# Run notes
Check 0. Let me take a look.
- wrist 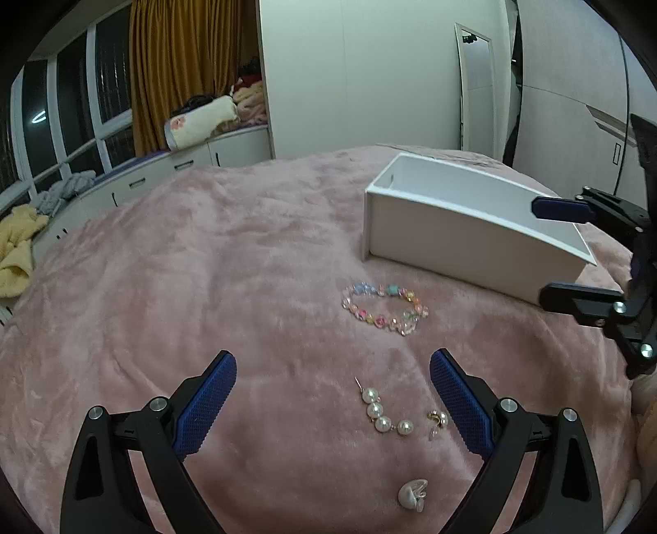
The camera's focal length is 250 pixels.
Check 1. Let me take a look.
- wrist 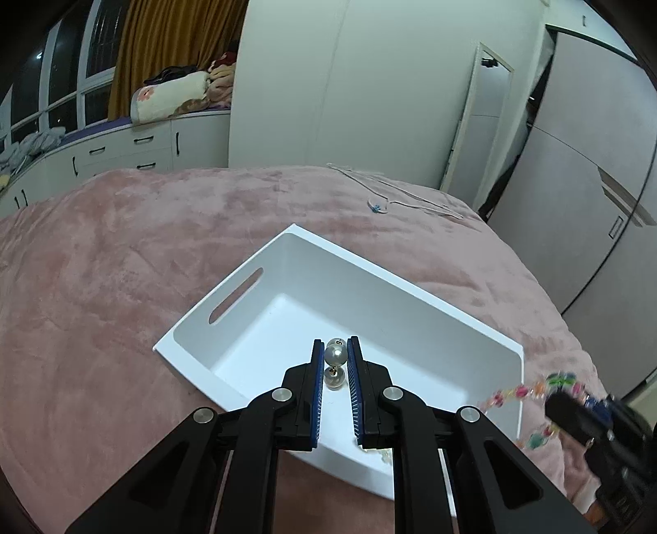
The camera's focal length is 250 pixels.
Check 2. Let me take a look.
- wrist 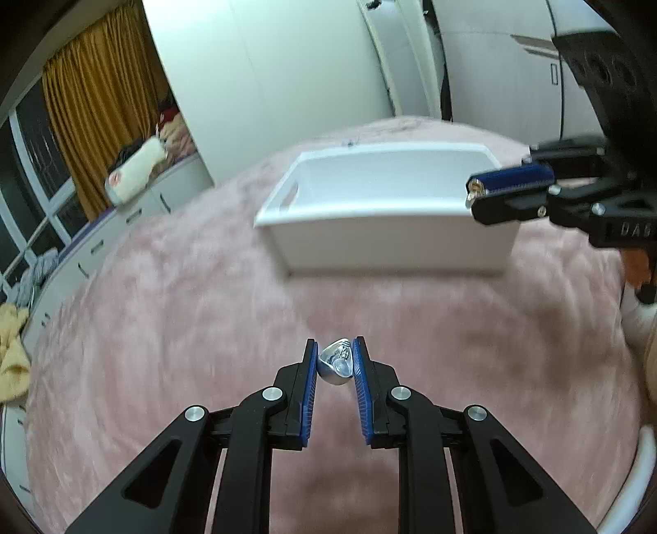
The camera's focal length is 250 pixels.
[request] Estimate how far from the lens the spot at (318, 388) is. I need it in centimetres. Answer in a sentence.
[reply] From the lens, the spot at (318, 388) is about 21 centimeters away.
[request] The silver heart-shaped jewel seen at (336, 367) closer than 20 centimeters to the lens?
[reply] yes
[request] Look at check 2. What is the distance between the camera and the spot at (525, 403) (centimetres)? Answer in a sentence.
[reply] Looking through the camera, the spot at (525, 403) is about 15 centimeters away.
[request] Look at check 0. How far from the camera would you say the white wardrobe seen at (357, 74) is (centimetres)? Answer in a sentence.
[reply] The white wardrobe seen at (357, 74) sits 94 centimeters from the camera.
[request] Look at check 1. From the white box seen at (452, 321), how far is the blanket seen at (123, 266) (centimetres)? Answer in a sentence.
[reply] The estimated distance from the blanket seen at (123, 266) to the white box seen at (452, 321) is 41 centimeters.
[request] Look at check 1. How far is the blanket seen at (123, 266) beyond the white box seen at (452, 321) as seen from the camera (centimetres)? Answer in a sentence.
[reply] From the camera, the blanket seen at (123, 266) is more distant than the white box seen at (452, 321) by 4 centimeters.
